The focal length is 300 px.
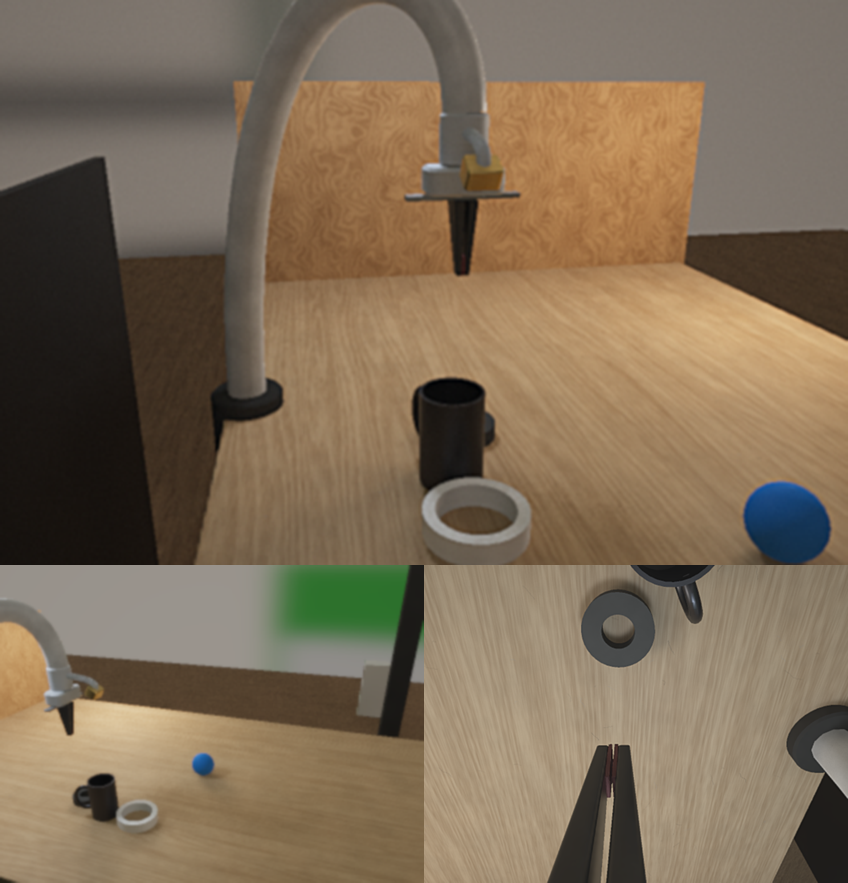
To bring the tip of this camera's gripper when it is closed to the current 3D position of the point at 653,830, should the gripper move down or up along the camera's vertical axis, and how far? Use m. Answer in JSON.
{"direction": "down", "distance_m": 0.152}

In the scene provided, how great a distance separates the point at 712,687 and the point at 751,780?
15.8 centimetres

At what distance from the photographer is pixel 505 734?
0.362 meters

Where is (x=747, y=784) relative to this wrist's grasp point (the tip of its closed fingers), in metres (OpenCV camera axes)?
(0.164, 0.070, 0.271)

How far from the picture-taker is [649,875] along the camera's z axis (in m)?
0.520

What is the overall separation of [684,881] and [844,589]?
0.495 metres

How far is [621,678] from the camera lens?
325 millimetres

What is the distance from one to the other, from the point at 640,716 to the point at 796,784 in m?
0.245

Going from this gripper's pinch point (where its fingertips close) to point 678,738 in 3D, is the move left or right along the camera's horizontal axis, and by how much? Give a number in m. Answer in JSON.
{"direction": "right", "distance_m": 0.064}

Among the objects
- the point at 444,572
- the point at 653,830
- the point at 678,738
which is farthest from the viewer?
the point at 653,830

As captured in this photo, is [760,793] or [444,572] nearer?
[444,572]

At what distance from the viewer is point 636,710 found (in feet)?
1.138

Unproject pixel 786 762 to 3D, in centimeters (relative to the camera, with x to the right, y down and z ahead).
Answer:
(19.8, 5.0, 39.1)

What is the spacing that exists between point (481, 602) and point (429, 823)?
1.149 feet

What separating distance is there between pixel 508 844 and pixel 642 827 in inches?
8.49

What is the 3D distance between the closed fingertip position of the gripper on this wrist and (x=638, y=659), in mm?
174

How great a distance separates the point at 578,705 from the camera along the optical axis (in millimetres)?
343

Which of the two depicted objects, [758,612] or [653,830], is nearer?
[758,612]

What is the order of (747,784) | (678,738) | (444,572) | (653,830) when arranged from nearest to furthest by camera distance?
(444,572)
(678,738)
(747,784)
(653,830)

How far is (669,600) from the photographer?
0.285m

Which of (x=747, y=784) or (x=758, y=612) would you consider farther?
(x=747, y=784)

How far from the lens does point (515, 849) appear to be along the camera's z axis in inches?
18.82

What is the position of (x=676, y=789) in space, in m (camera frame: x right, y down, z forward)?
(0.057, 0.092, 0.414)

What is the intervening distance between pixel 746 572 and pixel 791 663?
110 mm

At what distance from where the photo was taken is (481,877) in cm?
51.7

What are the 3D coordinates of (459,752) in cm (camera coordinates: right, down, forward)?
(-22.3, 3.7, 37.6)

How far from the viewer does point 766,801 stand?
1.407ft
